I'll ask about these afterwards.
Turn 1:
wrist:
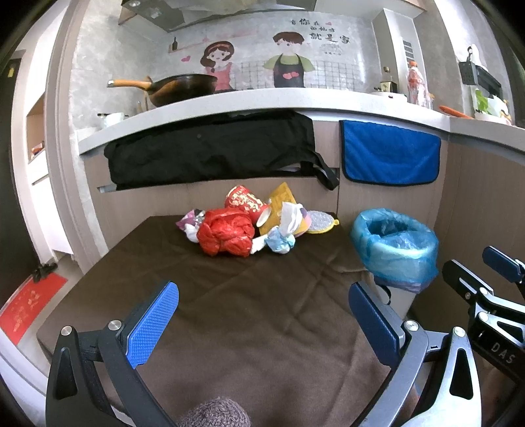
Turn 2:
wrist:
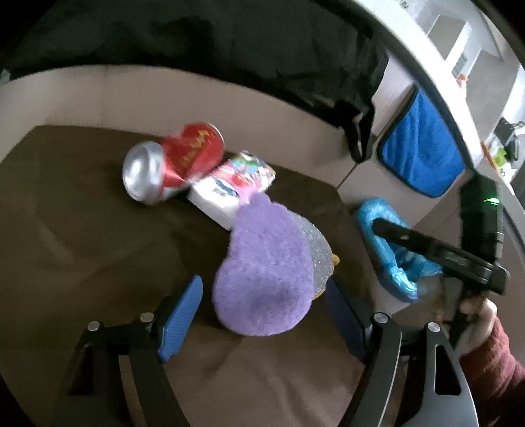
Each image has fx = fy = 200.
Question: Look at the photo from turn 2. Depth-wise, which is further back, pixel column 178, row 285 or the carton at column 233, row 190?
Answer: the carton at column 233, row 190

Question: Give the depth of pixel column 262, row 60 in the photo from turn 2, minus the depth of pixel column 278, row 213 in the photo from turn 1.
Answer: -24.7cm

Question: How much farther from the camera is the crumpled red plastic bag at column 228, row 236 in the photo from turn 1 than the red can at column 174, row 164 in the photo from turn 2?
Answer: 19.2cm

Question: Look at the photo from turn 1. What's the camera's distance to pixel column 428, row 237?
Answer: 35.3cm

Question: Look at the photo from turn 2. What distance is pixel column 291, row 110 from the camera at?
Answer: 25.6cm

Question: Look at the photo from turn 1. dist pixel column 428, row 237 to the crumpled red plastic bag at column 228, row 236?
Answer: 44.8cm

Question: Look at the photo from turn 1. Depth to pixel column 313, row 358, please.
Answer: 18.5cm

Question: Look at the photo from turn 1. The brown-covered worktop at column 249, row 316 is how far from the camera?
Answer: 25.0cm

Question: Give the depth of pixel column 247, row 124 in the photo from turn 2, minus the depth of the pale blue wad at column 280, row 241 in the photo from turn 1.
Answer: -10.3cm

